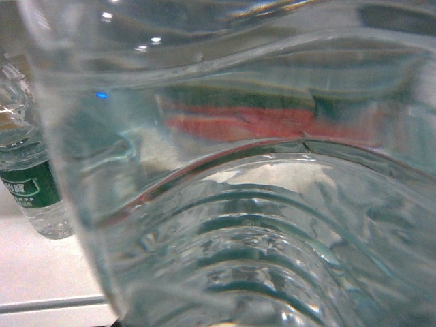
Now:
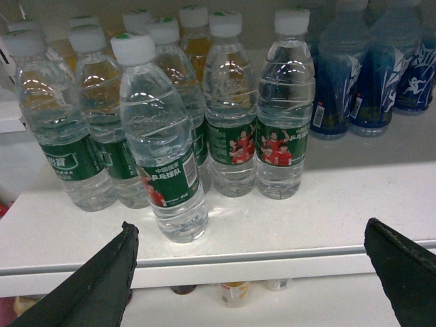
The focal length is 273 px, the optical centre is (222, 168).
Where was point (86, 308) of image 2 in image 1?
on the gripper
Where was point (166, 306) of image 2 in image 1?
out of view
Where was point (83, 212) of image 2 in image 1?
[47, 240]
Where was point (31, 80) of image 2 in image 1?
out of view
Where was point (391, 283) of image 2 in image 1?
on the gripper
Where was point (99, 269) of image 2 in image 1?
on the gripper
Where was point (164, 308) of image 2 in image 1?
out of view
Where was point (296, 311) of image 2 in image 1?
out of view
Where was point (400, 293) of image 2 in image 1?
on the gripper
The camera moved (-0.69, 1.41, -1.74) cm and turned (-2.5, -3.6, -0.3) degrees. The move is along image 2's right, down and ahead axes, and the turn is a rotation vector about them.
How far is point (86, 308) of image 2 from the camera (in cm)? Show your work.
Match in image 1: it moves with the camera, so can't triangulate
Depth ~ 6.8 cm
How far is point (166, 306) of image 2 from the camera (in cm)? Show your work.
Match in image 1: out of view, so can't triangulate
Depth ~ 55.4 cm
